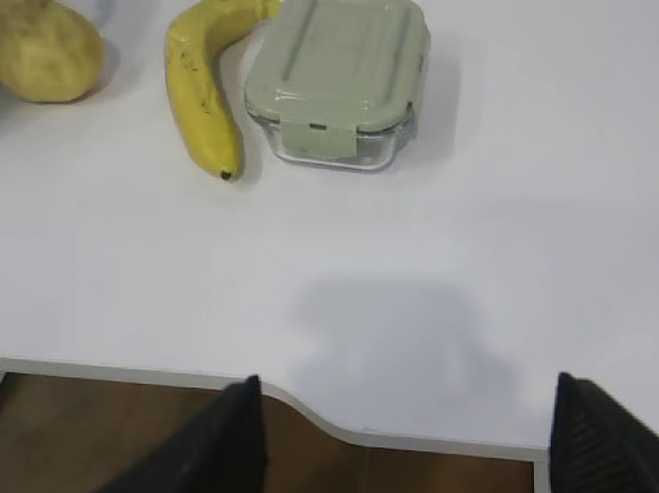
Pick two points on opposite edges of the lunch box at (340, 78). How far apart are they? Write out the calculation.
True size ≈ 11.1 cm
Endpoints: (251, 67), (422, 90)
Apparent size = √((422 − 251)² + (90 − 67)²) = 173 px
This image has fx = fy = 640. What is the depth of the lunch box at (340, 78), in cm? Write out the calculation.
Depth = focal length × true size ÷ apparent size = 640 × 11.1 ÷ 173 = 41.1 cm
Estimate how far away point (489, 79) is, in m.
0.505
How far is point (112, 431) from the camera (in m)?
1.160
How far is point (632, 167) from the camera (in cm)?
45.6
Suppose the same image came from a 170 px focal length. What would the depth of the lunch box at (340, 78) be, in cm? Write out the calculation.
Depth = focal length × true size ÷ apparent size = 170 × 11.1 ÷ 173 = 10.9 cm
